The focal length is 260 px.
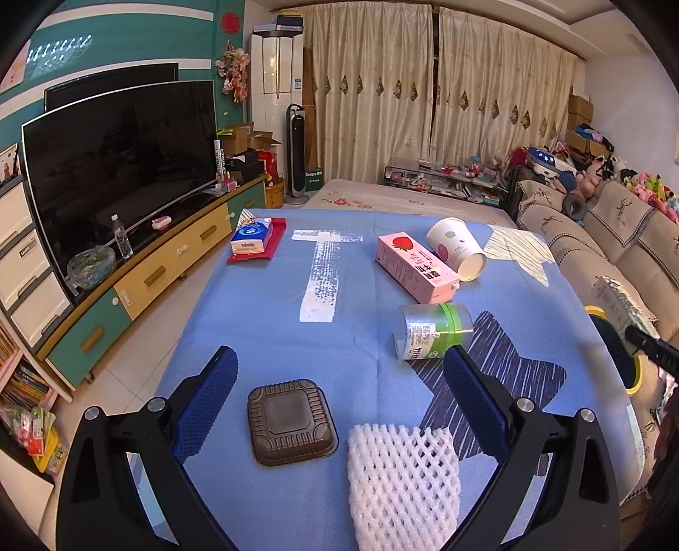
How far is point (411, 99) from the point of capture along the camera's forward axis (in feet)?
6.87

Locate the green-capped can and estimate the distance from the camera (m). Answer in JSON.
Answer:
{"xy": [430, 329], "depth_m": 0.214}

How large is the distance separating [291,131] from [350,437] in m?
2.33

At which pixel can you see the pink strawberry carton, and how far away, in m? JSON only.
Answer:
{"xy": [415, 267], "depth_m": 0.298}

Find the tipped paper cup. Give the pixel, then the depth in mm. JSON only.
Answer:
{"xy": [456, 248], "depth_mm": 326}

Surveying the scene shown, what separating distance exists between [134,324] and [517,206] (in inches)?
112.72

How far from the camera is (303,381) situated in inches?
7.57

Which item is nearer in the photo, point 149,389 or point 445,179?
point 149,389

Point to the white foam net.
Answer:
(403,478)

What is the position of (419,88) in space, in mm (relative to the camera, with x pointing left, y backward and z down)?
(-821, -1995, -1898)

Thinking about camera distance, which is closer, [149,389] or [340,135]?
[149,389]

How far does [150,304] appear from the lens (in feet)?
3.93

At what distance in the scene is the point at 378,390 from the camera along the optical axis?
21.4 cm

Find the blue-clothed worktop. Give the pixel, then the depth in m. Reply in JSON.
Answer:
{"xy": [263, 329], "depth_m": 0.266}

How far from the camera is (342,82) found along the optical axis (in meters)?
2.10

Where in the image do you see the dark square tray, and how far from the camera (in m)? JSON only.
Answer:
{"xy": [292, 421], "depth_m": 0.164}

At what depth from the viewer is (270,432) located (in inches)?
6.16

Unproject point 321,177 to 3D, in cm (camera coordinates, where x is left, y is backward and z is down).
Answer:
(16.3, -258.9, -106.7)

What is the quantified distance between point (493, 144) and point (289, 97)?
2079 mm

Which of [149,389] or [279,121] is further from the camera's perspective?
[279,121]

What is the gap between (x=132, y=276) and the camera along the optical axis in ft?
3.21

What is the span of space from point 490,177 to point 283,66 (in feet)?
7.31

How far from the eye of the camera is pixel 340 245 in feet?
1.32
